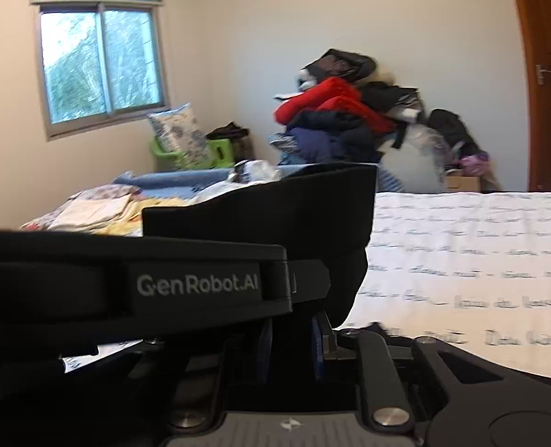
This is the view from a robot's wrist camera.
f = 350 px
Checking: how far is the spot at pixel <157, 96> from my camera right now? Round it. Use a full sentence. From the viewpoint of this photo, the spot at pixel <157, 96> is 2.6 m away.
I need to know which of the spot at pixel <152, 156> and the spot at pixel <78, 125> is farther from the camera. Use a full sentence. Out of the spot at pixel <152, 156> and the spot at pixel <78, 125>, the one further from the camera is the spot at pixel <152, 156>.
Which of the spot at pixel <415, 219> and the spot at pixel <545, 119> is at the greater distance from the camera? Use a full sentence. Of the spot at pixel <415, 219> and the spot at pixel <545, 119>, the one farther from the camera is the spot at pixel <545, 119>.
